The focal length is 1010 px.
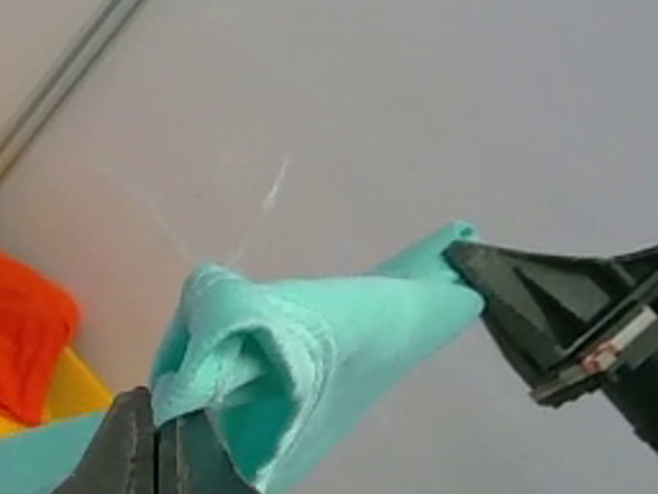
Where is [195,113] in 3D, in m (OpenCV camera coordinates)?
(-0.142, -0.141, 1.059)

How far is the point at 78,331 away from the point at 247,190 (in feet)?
0.81

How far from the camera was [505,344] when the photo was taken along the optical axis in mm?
540

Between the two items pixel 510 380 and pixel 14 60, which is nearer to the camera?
pixel 510 380

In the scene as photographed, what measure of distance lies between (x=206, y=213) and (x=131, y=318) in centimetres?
13.9

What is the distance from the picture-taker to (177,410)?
4.92 inches

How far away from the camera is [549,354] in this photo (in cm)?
52.2

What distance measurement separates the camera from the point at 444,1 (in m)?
0.98

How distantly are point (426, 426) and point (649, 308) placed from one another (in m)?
0.45

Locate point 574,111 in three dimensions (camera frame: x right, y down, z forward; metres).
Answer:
(0.212, -0.119, 0.933)

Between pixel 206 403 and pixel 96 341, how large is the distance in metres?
0.97

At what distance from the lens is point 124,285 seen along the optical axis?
3.504ft

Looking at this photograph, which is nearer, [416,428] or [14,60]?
[416,428]

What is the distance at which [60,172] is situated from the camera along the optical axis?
1109mm

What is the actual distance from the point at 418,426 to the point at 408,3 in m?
0.40

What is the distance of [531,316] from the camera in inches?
20.66

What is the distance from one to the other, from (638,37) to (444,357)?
325mm

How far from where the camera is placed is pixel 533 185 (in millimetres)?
938

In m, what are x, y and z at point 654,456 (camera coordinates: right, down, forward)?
(0.268, 0.177, 0.884)

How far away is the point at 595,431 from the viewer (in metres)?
0.90
